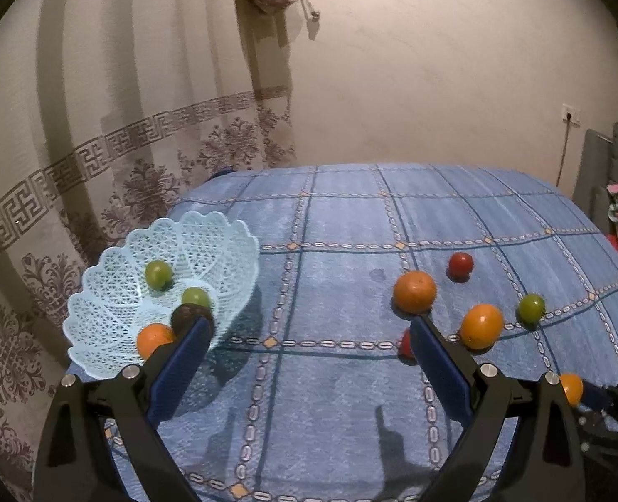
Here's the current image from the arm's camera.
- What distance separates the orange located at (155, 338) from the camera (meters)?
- About 0.170 meters.
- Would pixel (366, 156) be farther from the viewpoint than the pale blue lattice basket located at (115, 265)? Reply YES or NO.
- YES
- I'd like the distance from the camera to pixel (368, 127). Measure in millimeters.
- Somewhere near 1017 millimeters.
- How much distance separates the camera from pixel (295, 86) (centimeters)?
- It's about 95.2 centimeters away.
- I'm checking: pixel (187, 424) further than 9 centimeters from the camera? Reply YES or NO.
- YES
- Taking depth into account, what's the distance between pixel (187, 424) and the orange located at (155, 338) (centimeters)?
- Close to 7.3 centimeters.
